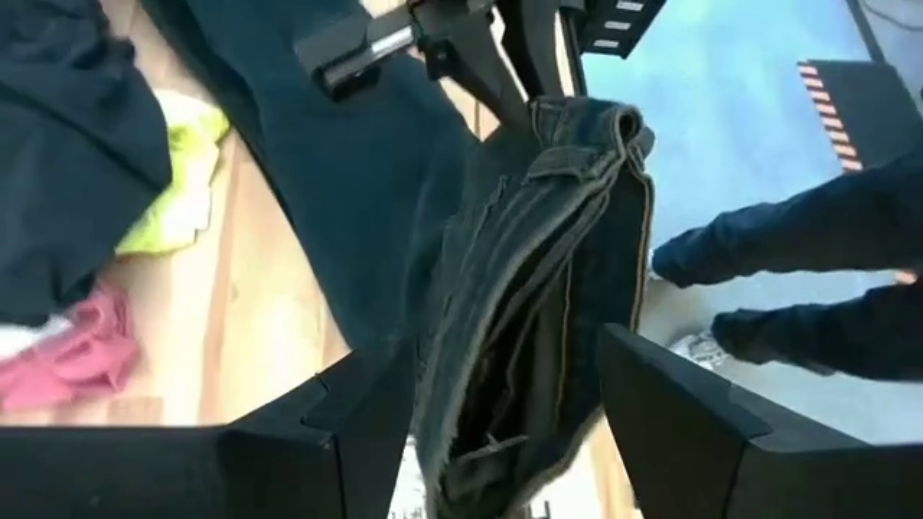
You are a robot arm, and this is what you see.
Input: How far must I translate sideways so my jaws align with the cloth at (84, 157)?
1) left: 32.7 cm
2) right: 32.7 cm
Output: 1
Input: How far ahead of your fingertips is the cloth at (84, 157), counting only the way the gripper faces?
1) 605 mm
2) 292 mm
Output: 2
